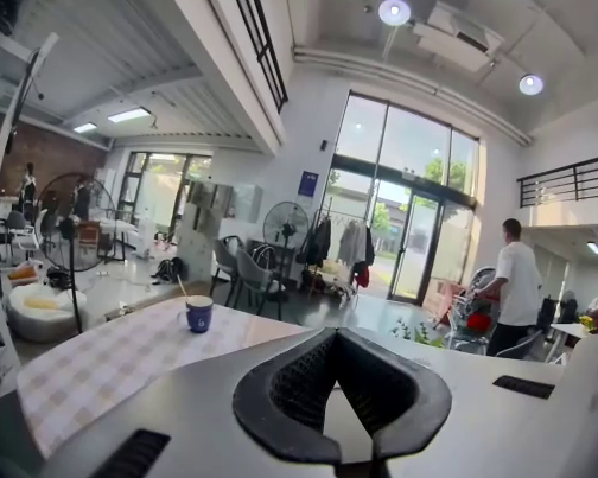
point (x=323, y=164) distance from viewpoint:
3.21 metres
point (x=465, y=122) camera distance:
2.65 metres
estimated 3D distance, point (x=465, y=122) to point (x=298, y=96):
3.92 metres
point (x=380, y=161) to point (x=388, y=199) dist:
0.82 metres
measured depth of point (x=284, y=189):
3.32 metres
